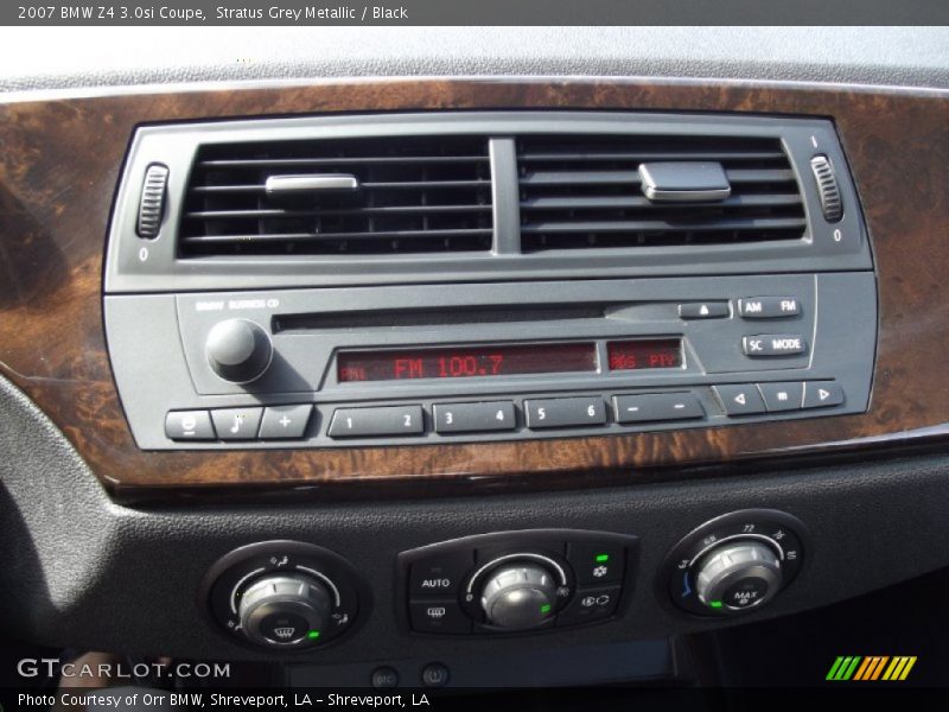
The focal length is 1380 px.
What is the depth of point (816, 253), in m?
0.501
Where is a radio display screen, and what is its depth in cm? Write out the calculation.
Location: (464, 361)
Edge pixels: (338, 368), (594, 356)
Size in pixels = √((594 - 338)² + (368 - 356)²) = 256 px
True size ≈ 8.9 cm
Distance = focal length × true size / size in pixels = 1380 × 8.9 / 256 = 48.0 cm
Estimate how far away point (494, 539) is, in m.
0.491
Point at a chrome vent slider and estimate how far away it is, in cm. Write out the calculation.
Location: (685, 182)
Edge pixels: (639, 177), (730, 184)
Size in pixels = √((730 - 639)² + (184 - 177)²) = 91 px
True size ≈ 3.2 cm
Distance = focal length × true size / size in pixels = 1380 × 3.2 / 91 = 48.5 cm
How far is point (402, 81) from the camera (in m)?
0.479
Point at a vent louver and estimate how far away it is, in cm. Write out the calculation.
Location: (341, 218)
Edge pixels: (184, 204), (490, 192)
Size in pixels = √((490 - 184)² + (204 - 192)²) = 306 px
True size ≈ 10.7 cm
Distance = focal length × true size / size in pixels = 1380 × 10.7 / 306 = 48.3 cm
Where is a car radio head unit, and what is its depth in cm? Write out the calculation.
Location: (484, 278)
Edge pixels: (104, 296), (870, 272)
Size in pixels = √((870 - 104)² + (296 - 272)²) = 766 px
True size ≈ 26.7 cm
Distance = focal length × true size / size in pixels = 1380 × 26.7 / 766 = 48.1 cm
